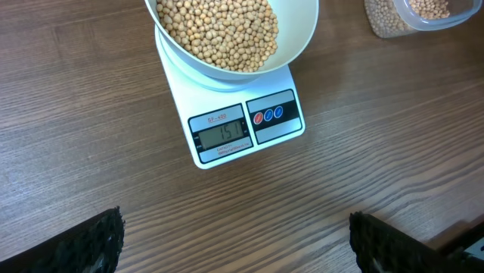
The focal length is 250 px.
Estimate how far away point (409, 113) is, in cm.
40.0
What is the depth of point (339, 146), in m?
0.355
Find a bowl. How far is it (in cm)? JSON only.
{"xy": [296, 12], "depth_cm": 26.9}
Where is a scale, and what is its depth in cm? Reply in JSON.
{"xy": [240, 114], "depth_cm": 29.8}
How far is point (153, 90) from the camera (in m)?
0.291
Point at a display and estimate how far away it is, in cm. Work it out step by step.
Position in the image: (225, 133)
Edges: (200, 141), (241, 128)
Size in pixels = √((241 − 200)² + (141 − 128)²) = 43 px
Real size ≈ 5.1 cm
Depth = focal length × real size ÷ size in pixels = 250 × 5.1 ÷ 43 = 29.7 cm
